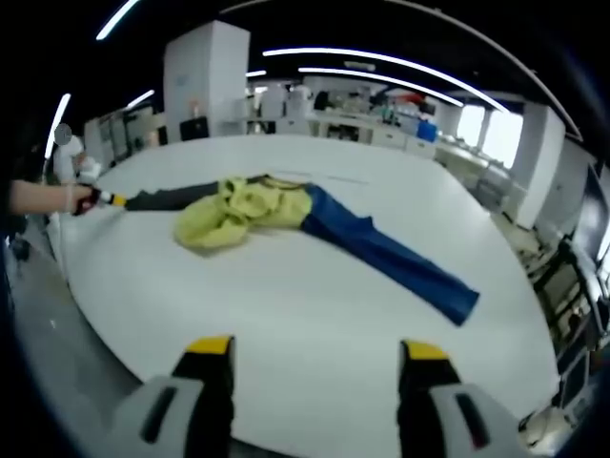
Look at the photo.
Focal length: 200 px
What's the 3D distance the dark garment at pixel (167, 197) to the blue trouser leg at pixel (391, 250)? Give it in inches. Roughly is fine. 21 inches
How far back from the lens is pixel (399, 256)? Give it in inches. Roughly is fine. 11 inches
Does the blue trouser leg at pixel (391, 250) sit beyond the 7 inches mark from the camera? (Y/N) Y
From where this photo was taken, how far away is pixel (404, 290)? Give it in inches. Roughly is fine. 10 inches
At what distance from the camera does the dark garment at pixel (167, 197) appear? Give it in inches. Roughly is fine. 16 inches
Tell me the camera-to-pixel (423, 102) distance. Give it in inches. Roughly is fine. 140 inches
